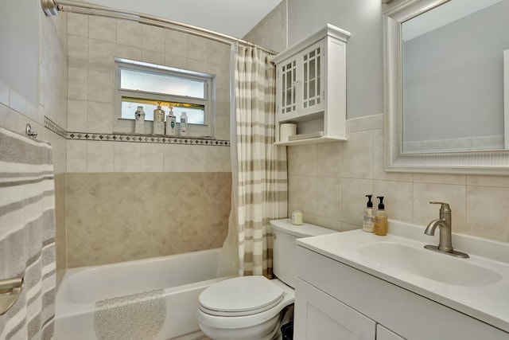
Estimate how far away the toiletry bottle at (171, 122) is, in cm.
221.1
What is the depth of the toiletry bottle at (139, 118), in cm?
210.4
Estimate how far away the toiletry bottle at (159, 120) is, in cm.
216.8
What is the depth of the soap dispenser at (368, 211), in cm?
125.9
